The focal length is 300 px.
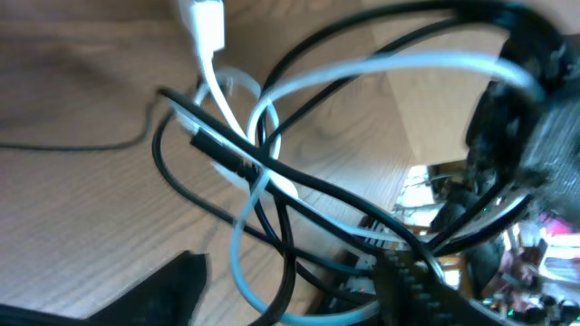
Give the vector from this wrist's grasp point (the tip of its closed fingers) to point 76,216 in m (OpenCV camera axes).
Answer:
(-0.162, 0.007, 0.125)

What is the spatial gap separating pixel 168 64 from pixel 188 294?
0.272 metres

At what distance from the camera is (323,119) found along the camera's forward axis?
1.689 feet

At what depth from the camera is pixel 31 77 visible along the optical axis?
212 millimetres

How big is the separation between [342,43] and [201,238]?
1.637 ft

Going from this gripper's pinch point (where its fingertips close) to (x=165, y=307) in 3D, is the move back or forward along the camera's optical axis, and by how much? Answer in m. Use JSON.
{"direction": "back", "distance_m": 0.022}

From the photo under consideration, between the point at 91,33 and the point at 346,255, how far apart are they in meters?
0.449

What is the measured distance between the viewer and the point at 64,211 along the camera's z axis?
21.5cm

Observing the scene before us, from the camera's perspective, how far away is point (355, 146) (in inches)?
23.26

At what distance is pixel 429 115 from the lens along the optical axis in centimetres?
79.8

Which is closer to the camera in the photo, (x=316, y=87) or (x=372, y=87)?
(x=316, y=87)

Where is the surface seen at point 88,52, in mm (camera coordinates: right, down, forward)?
(-171, -93, 244)

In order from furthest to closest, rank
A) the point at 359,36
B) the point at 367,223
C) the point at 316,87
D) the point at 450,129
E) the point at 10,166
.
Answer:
1. the point at 450,129
2. the point at 359,36
3. the point at 367,223
4. the point at 316,87
5. the point at 10,166

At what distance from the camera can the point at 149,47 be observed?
11.32 inches

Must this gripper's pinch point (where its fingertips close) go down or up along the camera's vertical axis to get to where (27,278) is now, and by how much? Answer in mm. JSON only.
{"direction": "down", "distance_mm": 43}

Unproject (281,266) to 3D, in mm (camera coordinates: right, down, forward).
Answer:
(-14, 133, 379)

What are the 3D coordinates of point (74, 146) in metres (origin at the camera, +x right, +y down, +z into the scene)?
(-0.169, -0.013, 0.226)

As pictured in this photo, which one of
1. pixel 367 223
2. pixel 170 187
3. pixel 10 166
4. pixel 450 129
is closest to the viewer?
pixel 10 166

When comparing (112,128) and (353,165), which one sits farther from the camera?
(353,165)

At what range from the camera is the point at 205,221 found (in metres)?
0.305

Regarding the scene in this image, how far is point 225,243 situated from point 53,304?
15.0 cm

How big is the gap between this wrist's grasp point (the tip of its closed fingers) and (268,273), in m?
0.285

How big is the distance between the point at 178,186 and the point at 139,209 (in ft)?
0.142

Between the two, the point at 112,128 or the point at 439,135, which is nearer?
the point at 112,128

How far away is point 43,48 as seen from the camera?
221 millimetres

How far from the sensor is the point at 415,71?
0.768 metres

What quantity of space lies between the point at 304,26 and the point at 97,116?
383 millimetres
